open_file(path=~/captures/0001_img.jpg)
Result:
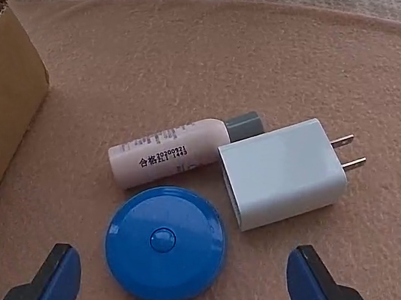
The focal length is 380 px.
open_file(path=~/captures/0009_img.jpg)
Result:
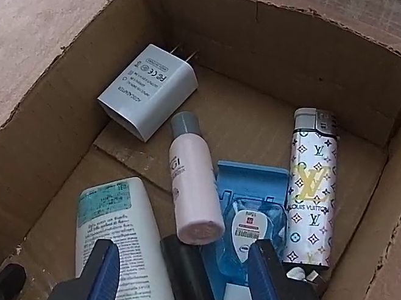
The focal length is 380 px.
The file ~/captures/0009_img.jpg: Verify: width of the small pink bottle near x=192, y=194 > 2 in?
No
